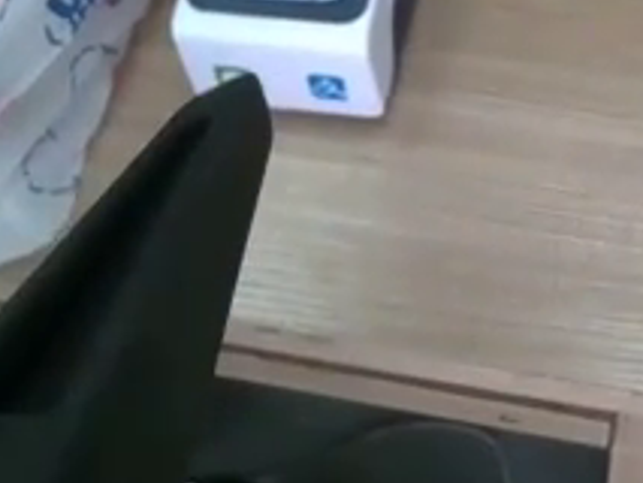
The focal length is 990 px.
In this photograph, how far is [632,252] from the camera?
42.5 cm

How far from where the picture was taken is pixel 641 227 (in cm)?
42.8

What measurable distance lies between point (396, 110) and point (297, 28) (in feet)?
0.207

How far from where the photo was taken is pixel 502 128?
18.24 inches

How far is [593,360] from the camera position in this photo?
0.410 m

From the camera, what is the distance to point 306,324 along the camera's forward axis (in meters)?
0.444

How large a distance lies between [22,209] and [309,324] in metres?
0.145

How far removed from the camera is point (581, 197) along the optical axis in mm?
440

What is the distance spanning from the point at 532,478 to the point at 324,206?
2.147 ft

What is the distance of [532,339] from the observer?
418mm

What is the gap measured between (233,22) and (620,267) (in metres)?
0.206

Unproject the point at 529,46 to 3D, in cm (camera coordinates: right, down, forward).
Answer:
(10.3, -9.7, 48.0)

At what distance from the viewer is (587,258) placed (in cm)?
42.8

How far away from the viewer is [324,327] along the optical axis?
1.452 feet

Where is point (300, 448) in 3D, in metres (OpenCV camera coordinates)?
(-0.015, 0.217, 1.101)

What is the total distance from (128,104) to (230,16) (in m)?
0.092

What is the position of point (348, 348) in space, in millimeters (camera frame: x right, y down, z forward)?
(14, 46, 443)
